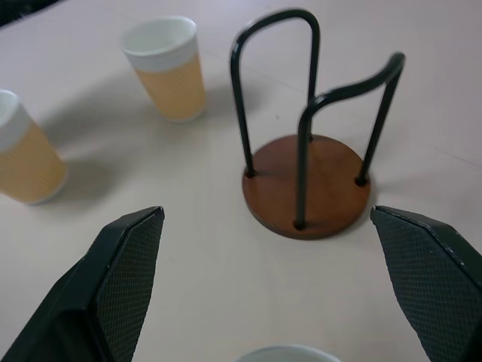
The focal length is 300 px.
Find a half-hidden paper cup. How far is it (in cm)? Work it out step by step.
Position in the image: (181, 88)
Opposite edges: (156, 19), (170, 119)
Size in pixels = √((170 − 156)² + (119 − 19)²) = 101 px
Physical size ≈ 9.8 cm
Depth = focal length × physical size ÷ size in pixels = 300 × 9.8 ÷ 101 = 29.1 cm
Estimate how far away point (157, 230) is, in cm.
9.5
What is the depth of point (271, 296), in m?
0.202
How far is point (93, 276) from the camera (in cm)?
6.1
